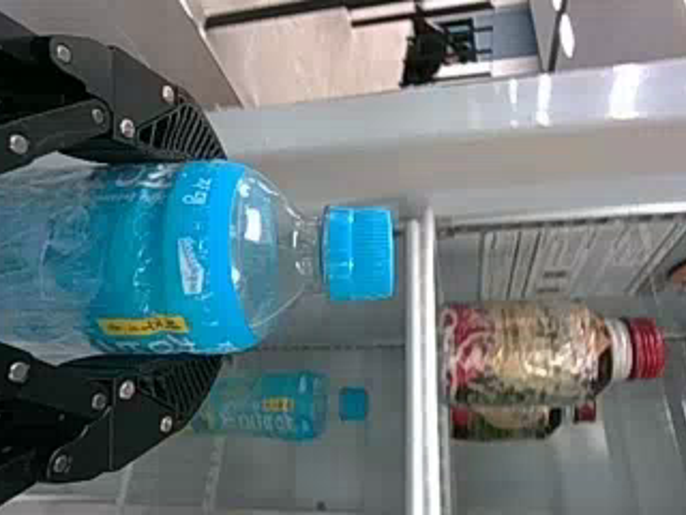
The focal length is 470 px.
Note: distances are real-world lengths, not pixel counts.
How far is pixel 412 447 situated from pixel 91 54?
0.648ft

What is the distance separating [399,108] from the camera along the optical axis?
260 millimetres

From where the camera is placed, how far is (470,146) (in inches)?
9.93

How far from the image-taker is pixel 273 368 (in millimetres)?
627

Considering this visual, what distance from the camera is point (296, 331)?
55.8 centimetres

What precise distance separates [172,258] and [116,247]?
0.053 ft

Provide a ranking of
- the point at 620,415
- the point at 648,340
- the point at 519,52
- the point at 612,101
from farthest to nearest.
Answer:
the point at 519,52 > the point at 620,415 > the point at 648,340 > the point at 612,101

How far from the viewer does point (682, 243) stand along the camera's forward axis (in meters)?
0.321

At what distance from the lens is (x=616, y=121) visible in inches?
8.91

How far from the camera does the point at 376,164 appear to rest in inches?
10.71

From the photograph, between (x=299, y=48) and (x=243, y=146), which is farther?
(x=299, y=48)

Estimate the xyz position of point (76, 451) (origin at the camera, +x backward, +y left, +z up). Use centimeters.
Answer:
(-11.1, 6.1, -4.5)

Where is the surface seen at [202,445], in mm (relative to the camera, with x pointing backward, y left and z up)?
(-575, 168, -227)

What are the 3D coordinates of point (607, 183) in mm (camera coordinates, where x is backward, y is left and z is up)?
(-269, -160, 45)

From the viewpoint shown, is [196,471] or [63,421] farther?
[196,471]

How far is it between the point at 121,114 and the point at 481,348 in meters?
0.209

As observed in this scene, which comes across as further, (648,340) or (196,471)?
(196,471)

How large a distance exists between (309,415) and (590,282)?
0.911ft

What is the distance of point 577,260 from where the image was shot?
35.9 cm

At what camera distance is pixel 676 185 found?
265 mm

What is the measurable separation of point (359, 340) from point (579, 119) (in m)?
0.399

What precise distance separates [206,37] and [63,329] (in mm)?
1121

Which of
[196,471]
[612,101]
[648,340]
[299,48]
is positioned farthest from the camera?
[299,48]
